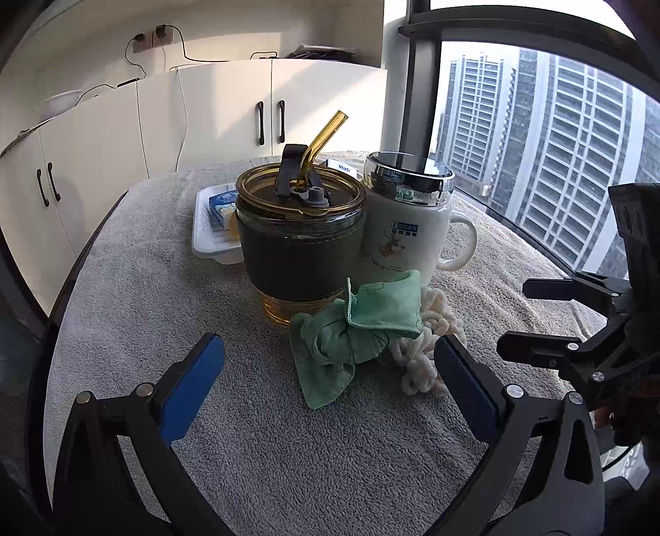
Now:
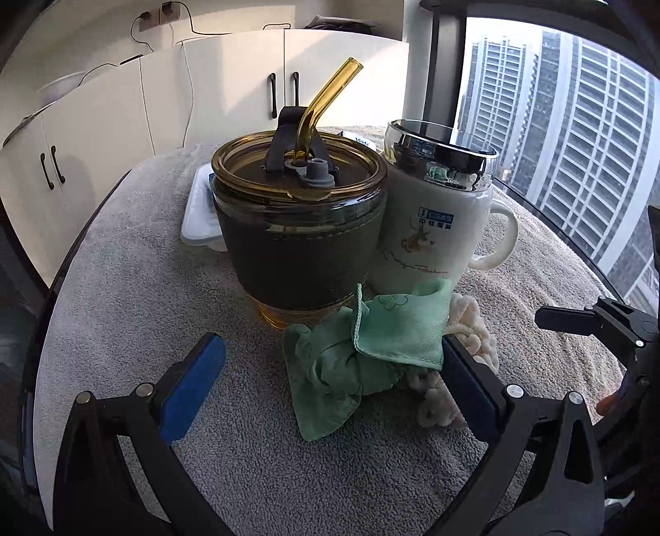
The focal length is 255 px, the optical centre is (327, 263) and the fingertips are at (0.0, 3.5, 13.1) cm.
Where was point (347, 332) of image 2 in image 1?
[340, 312]
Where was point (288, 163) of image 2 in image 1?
[292, 189]
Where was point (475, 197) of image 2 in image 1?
[437, 210]
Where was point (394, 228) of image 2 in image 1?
[372, 238]
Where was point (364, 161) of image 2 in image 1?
[348, 187]
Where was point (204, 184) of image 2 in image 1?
[205, 206]
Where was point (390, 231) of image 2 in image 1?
[370, 240]
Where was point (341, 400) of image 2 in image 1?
[338, 373]
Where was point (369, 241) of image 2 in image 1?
[354, 248]
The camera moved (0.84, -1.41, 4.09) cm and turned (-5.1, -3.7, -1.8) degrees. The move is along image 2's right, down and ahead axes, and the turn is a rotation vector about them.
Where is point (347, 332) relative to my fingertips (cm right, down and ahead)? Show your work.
In image 1: (340, 312)
Lens distortion: small
With the camera's turn undone = (340, 312) rotated by (5.1, 3.7, 1.8) degrees = (355, 290)
Shift in y = 290 − 332 = -42 px
Pixels from centre = 290 − 263 = 27 px
Depth = (focal length × move down − pixels from centre × move ahead) / shift = (255 × (-1.41) − 27 × 4.09) / (-42) = (-359.55 − 110.43) / (-42) = -469.98 / (-42) = 11.2 cm
Right of the camera = (x − centre x) × depth / focal length = (347 − 327) × 11.2 / 255 = 0.9 cm
Down from the camera = (y − centre y) × depth / focal length = (332 − 263) × 11.2 / 255 = 3.0 cm
Offset = (right, down, depth) − fingertips = (0.9, 3.0, 11.2) − (0.0, 3.5, 13.1) = (0.9, -0.5, -1.9) cm
Between the fingers? yes
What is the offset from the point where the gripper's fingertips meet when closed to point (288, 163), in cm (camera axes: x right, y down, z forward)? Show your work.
In image 1: (292, 189)
Lens distortion: small
With the camera's turn undone = (292, 189) rotated by (5.1, 3.7, 1.8) degrees = (311, 163)
Shift in x = 311 − 288 = 23 px
Pixels from centre = 311 − 327 = -16 px
Depth = (focal length × move right − pixels from centre × move ahead) / shift = (255 × 0.84 − (-16) × 4.09) / 23 = (214.2 − (-65.44)) / 23 = 279.64 / 23 = 12.2 cm
Right of the camera ≈ -2.0 cm
Down from the camera ≈ -5.1 cm
Offset = (right, down, depth) − fingertips = (-2.0, -5.1, 12.2) − (0.0, 3.5, 13.1) = (-2.0, -8.6, -0.9) cm
Between the fingers? no
